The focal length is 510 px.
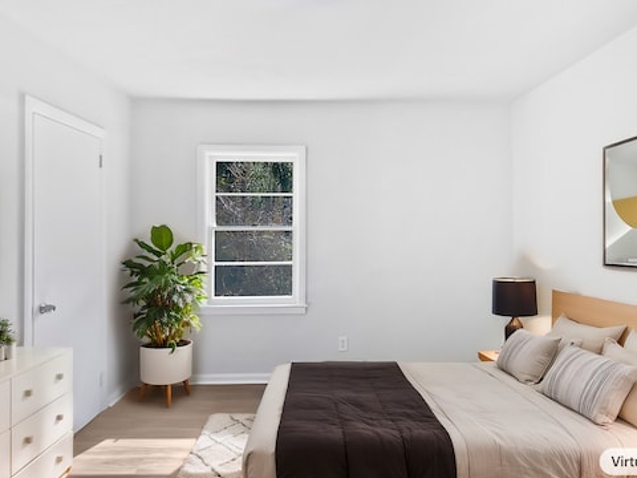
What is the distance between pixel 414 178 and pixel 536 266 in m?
1.36

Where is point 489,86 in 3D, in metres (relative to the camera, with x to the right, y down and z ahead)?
(1.47, -1.31, 4.38)

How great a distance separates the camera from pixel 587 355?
2.77 meters

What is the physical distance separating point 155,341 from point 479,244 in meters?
3.10

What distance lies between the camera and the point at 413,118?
491cm

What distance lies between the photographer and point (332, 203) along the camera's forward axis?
4924mm

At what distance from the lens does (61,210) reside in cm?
356

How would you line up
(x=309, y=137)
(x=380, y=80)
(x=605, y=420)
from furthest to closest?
(x=309, y=137) → (x=380, y=80) → (x=605, y=420)

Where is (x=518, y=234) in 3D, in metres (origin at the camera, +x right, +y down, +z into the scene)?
(1.87, -0.04, 4.76)

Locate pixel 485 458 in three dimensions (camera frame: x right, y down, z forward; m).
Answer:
(0.72, 0.95, 2.22)

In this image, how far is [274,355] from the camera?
4.92 m

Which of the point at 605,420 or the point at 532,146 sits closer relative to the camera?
the point at 605,420

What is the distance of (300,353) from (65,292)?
7.16 feet

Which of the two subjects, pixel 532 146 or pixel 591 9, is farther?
pixel 532 146

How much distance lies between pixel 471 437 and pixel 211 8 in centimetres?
258

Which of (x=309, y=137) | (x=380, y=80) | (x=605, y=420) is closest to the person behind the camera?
(x=605, y=420)

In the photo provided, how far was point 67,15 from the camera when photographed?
9.72 feet

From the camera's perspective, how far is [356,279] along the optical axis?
4925mm

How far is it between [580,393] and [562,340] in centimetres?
73

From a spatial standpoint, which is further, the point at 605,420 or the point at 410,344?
the point at 410,344

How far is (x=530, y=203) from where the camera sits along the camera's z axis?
449cm

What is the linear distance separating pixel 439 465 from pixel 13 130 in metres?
2.95

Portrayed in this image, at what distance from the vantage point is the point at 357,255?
493 centimetres
